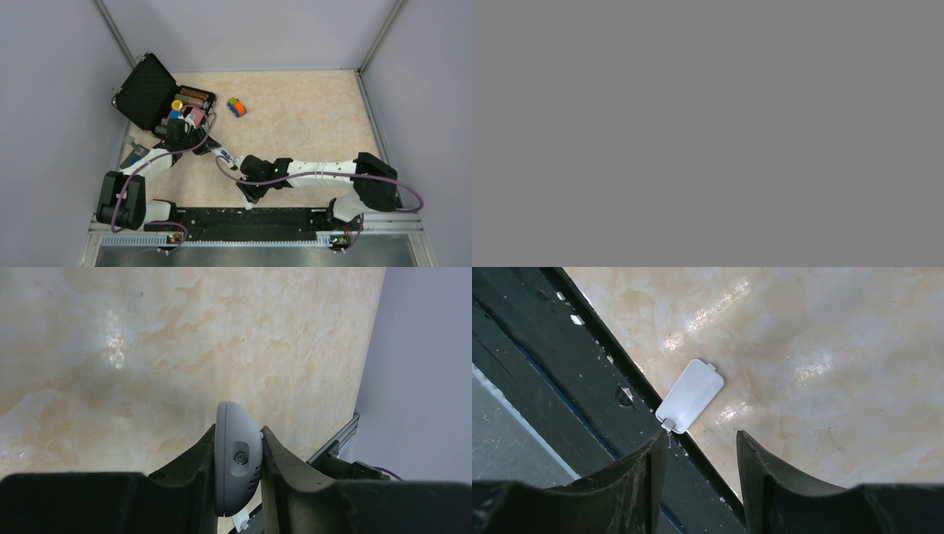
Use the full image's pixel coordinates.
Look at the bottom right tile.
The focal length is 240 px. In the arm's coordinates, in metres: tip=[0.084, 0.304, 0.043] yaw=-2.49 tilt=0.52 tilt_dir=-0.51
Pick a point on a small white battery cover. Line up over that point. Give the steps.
Small white battery cover: at (690, 396)
Going straight down, the gripper lands at: (712, 412)
Offset right in the image ≈ -0.015 m
Offset up in the image ≈ 0.013 m
Image right, in the arm's axes = (cos(yaw), sin(yaw)) = (cos(-2.49), sin(-2.49)) = (-0.795, -0.606)
Image up, in the arm's axes = (-sin(yaw), cos(yaw)) = (0.606, -0.795)
Move = offset right × image right + offset up × image up = -0.015 × (-0.795, -0.606) + 0.013 × (0.606, -0.795) = (0.020, -0.001) m
Target = tip + move = (0.084, 0.304) + (0.020, -0.001) = (0.104, 0.303) m
Length of the move = √(0.020² + (-0.001)²) = 0.02002 m
Lined up before moving (within 0.02 m)? 0.02002 ≥ 0.02, so no
